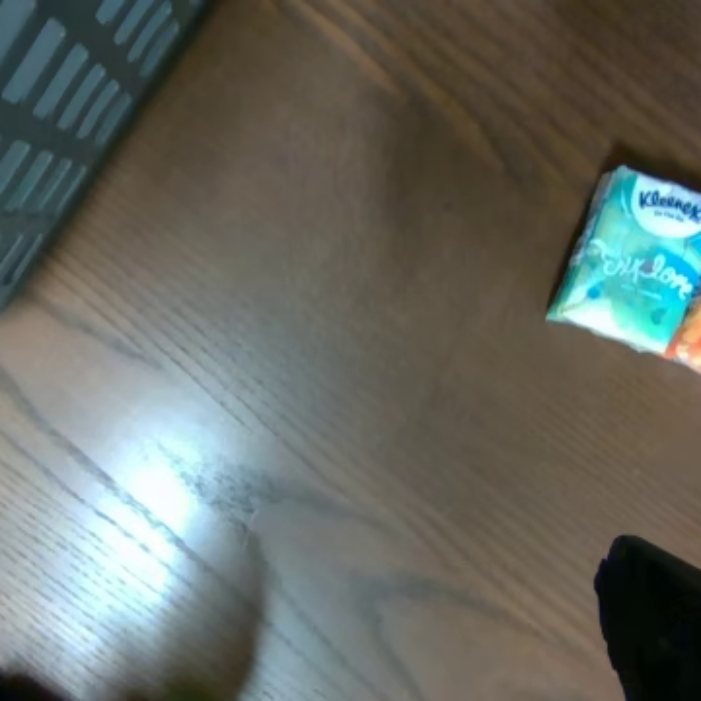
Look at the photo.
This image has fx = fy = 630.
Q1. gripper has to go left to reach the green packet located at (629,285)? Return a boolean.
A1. false

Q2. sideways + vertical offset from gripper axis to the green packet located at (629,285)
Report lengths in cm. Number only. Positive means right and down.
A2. 15.5, 2.6

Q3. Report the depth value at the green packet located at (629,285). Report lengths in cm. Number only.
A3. 28.4

